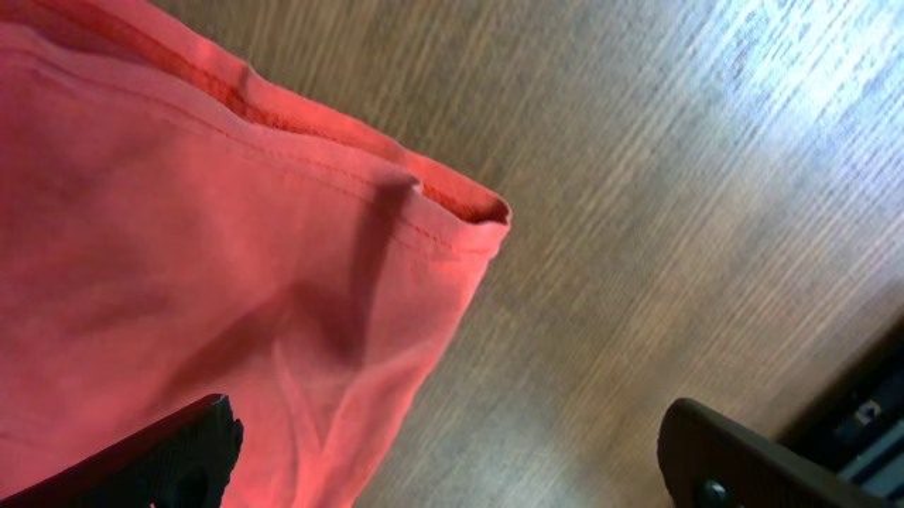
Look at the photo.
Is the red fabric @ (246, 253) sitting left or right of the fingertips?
I'm going with left.
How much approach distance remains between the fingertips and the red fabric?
Close to 6.7 centimeters.
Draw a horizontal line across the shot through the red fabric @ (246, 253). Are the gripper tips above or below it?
The gripper tips appear below the red fabric @ (246, 253) in the shot.
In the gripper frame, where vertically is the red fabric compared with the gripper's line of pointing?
Go 0.7 centimeters up.
